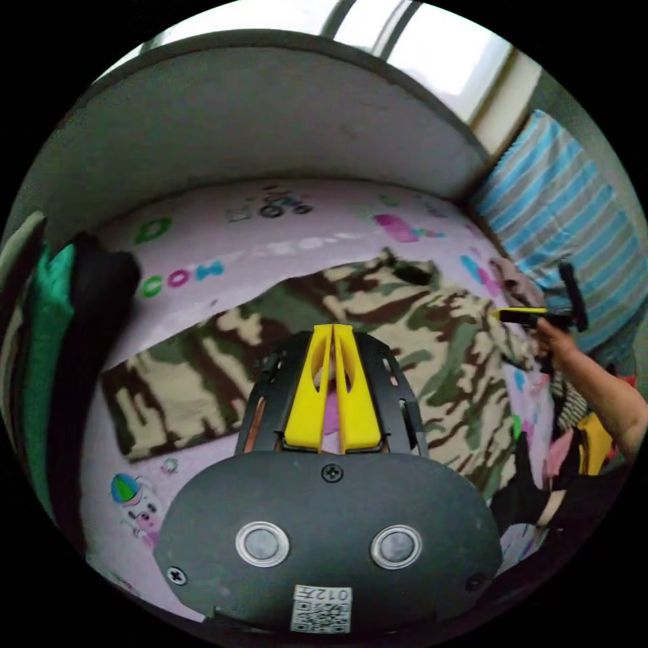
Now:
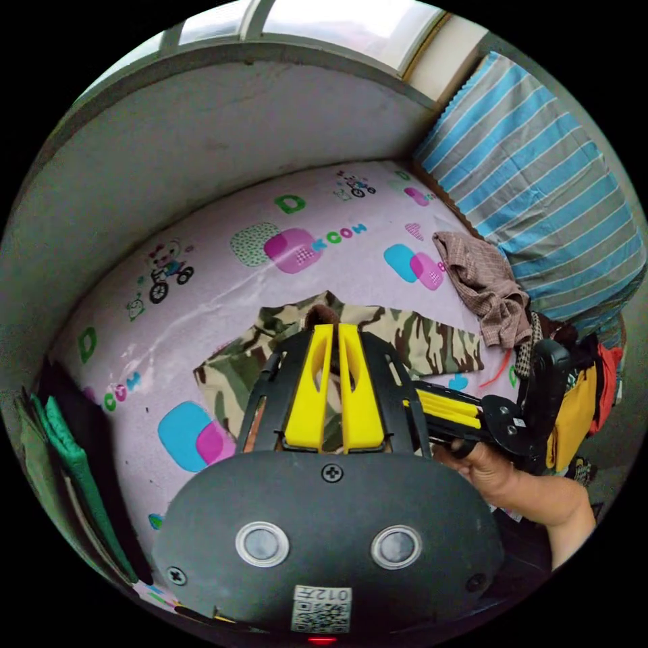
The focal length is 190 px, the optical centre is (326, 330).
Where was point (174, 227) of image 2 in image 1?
[288, 180]
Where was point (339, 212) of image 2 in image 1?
[424, 220]
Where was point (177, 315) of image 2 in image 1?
[292, 231]
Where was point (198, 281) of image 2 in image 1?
[316, 217]
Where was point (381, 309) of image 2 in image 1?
[466, 291]
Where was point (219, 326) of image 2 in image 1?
[338, 251]
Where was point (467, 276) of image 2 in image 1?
[518, 291]
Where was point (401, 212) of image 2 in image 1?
[465, 237]
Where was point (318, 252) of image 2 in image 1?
[415, 237]
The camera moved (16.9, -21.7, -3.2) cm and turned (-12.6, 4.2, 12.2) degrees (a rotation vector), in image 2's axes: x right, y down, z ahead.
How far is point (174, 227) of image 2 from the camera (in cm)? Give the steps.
Match in image 1: (288, 180)
Lens distortion: too large to triangulate
Depth ≈ 37.4 cm
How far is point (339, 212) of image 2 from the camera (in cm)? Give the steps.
Match in image 1: (424, 220)
Lens distortion: too large to triangulate
Depth ≈ 50.8 cm
